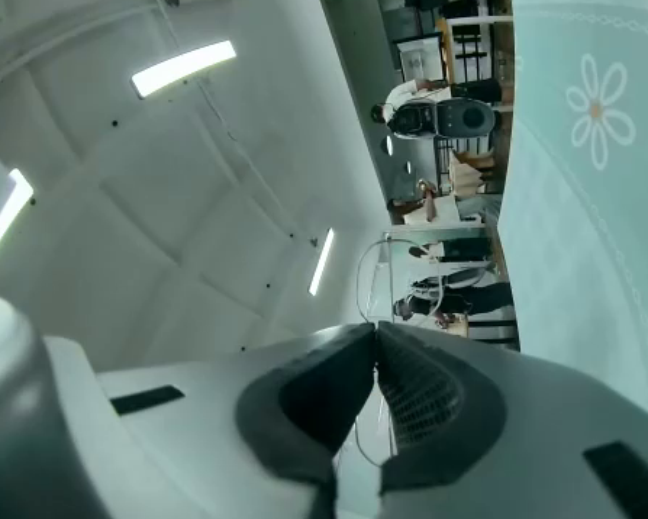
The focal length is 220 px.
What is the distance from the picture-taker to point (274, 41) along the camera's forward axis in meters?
2.332

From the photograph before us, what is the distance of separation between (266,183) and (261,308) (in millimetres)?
2107

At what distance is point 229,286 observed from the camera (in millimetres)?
3322

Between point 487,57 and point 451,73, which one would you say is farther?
point 487,57

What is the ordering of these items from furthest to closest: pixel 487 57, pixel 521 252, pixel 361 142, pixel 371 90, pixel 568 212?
1. pixel 371 90
2. pixel 361 142
3. pixel 487 57
4. pixel 521 252
5. pixel 568 212

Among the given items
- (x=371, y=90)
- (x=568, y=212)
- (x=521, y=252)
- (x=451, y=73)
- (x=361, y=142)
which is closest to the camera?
(x=568, y=212)

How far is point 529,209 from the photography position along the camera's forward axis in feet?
1.227

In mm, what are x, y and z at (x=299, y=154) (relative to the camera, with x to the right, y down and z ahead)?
(-531, -1970, 3917)

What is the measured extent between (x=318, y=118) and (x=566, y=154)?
3.795m

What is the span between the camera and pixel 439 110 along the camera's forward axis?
46.31 inches

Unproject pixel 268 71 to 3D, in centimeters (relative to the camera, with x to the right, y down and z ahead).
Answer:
(-103.6, -287.6, 274.3)

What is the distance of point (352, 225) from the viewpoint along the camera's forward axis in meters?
5.223

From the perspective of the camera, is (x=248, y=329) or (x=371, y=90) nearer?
(x=248, y=329)

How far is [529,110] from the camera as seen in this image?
26.9 cm

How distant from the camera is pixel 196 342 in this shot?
113.03 inches

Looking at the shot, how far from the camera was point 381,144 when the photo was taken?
14.385 feet

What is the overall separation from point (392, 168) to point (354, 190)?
1.296 metres

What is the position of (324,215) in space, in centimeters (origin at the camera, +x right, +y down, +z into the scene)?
(-1.8, -101.9, 506.0)

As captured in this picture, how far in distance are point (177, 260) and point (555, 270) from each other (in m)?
3.302

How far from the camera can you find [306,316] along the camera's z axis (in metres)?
4.438

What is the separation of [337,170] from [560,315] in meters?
4.189

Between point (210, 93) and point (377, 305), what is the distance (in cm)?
431.7

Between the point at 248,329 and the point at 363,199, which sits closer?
the point at 248,329
